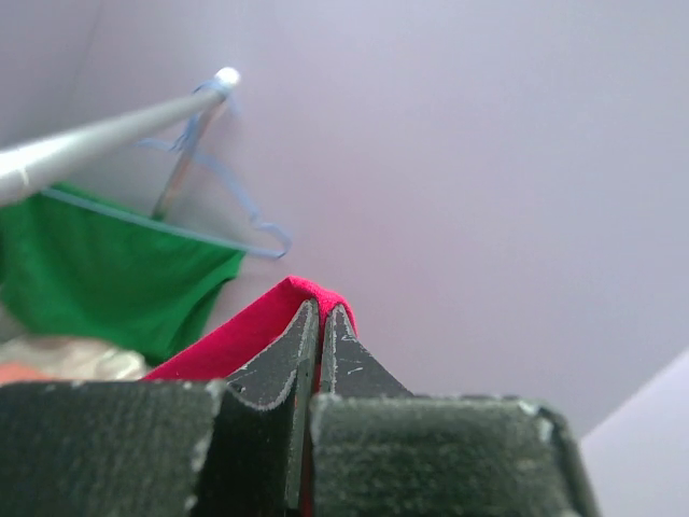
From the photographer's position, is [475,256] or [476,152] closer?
[476,152]

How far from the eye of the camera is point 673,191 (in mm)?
691

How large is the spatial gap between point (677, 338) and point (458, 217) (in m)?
0.551

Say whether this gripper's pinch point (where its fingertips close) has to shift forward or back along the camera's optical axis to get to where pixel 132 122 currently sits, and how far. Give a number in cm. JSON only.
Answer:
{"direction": "forward", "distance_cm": 14.0}

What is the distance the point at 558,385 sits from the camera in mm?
889

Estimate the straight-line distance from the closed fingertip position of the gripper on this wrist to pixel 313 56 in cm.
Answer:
53.3

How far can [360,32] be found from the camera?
0.572 metres

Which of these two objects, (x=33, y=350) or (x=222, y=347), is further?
(x=33, y=350)

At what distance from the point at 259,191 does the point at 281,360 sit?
0.609 m

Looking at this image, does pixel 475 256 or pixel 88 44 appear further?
pixel 475 256

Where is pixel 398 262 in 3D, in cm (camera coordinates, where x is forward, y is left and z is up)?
(74.0, -9.8, -0.2)

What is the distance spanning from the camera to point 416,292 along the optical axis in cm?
77.0

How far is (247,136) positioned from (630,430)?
96.4 centimetres

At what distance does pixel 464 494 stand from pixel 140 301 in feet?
2.348

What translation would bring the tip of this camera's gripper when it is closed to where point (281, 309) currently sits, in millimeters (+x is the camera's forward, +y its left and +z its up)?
(15, 18, -1)

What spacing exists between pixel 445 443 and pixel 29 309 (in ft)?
2.439

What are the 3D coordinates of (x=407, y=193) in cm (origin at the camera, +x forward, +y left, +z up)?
(68.2, -10.4, 11.0)

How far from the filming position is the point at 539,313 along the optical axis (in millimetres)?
801

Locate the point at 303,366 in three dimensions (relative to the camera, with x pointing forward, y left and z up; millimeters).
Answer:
(89, 8, -22)

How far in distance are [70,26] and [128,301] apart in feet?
1.251

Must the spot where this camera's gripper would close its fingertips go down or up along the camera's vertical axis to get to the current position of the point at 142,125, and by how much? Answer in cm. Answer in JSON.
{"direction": "up", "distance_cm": 11.6}

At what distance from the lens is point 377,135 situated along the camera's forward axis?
0.638 m

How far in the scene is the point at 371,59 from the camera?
0.589 m

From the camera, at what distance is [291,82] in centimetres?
60.2

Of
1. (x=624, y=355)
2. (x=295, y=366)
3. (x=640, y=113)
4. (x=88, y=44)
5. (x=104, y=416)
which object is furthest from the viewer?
(x=624, y=355)

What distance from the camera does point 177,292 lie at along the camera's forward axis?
0.669 m

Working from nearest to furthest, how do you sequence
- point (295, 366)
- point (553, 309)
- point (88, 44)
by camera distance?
point (295, 366) → point (88, 44) → point (553, 309)
